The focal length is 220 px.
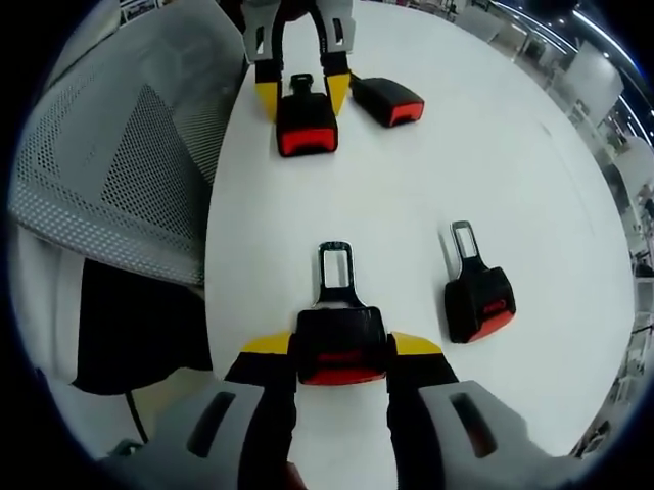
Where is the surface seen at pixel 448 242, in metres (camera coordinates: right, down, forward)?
(0.096, -0.002, 0.162)

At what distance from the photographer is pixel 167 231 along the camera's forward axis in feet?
0.433

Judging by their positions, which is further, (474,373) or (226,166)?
(226,166)

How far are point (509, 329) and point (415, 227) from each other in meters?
0.134

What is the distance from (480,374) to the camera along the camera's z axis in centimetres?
12.3

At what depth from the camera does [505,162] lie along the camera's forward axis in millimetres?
214

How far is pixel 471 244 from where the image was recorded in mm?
155

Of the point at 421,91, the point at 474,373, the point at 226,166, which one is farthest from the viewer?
the point at 421,91

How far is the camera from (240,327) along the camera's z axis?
130 millimetres

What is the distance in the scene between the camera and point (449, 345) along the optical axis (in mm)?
132

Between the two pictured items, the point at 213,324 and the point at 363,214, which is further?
the point at 363,214

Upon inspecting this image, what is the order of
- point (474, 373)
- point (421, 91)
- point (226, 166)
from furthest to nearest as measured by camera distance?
point (421, 91) → point (226, 166) → point (474, 373)

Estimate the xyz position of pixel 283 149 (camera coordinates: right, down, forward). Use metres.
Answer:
(-0.042, -0.082, 0.169)

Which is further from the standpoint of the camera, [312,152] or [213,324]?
[312,152]

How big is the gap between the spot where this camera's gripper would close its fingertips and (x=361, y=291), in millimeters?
39

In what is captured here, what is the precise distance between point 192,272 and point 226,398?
119 mm

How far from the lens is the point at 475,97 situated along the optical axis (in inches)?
11.09

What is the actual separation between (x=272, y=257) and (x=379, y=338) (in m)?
0.090

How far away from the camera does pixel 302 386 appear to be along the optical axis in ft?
0.392

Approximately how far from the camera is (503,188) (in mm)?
194

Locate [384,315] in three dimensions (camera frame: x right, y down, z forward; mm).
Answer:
(36, 48, 139)

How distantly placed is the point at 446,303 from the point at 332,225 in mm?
104

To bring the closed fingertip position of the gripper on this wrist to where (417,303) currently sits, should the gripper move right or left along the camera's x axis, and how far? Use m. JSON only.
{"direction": "right", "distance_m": 0.057}

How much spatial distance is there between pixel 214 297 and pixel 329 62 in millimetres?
215

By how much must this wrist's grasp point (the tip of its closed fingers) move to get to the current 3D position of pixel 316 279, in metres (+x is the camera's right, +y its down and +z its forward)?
(-0.015, -0.039, 0.020)

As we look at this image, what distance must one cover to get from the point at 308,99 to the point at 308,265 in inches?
6.14

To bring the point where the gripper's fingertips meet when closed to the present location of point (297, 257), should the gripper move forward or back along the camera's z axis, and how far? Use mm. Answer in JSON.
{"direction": "forward", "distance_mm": 25}
